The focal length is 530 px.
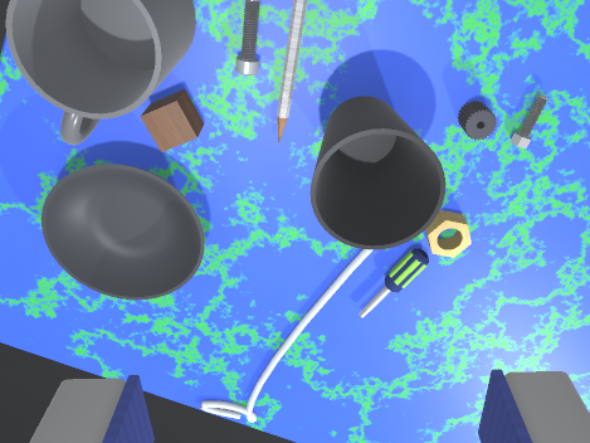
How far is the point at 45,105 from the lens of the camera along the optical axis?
38.7 cm

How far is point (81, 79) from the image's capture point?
1.045 feet

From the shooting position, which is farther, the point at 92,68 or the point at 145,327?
the point at 145,327

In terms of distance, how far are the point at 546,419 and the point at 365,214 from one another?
10.11 inches

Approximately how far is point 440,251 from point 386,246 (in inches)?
4.57

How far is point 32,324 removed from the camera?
49.1 centimetres

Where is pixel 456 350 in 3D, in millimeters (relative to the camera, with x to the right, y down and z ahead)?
(155, 124, 498)

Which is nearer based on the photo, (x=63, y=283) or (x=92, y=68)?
(x=92, y=68)

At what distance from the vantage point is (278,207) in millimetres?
424

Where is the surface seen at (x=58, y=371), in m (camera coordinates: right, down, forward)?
(-0.675, 0.430, 1.544)

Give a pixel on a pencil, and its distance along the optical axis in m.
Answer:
(291,61), 0.358 m

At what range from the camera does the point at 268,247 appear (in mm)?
444

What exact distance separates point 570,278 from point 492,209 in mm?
107

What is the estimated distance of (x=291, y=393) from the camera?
1.743 feet

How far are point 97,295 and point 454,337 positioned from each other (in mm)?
327

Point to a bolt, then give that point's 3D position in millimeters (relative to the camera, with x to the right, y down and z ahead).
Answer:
(249, 39), at (-29, -119, 348)

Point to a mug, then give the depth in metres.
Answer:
[97,52], 0.357 metres

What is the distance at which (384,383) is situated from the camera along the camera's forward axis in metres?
0.522

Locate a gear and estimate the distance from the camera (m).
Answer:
[477,120], 0.362 m

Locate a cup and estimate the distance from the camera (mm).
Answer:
[375,178], 382 mm

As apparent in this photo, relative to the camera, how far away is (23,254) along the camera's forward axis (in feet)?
1.485

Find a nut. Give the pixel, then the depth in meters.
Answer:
[452, 242], 0.428 meters
